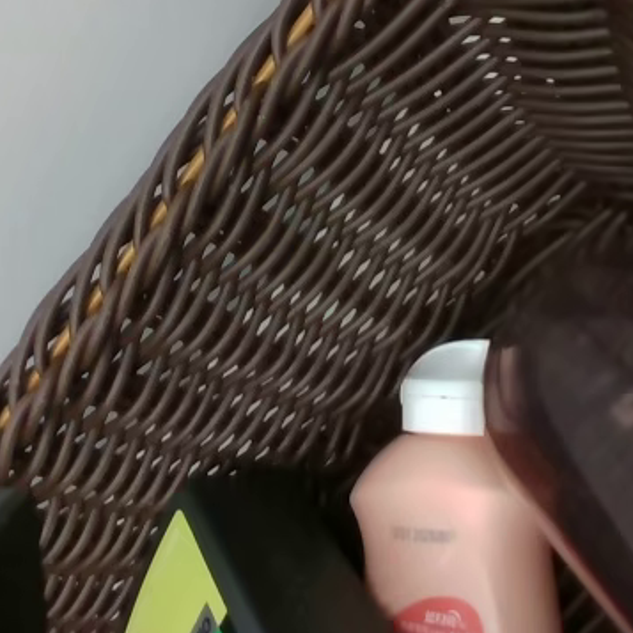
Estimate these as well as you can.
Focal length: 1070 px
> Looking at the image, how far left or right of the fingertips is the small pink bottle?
Right 0.7 inches.
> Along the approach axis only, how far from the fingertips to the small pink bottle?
3.1 inches.
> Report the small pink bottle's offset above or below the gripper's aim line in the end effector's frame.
Down 2.6 inches.
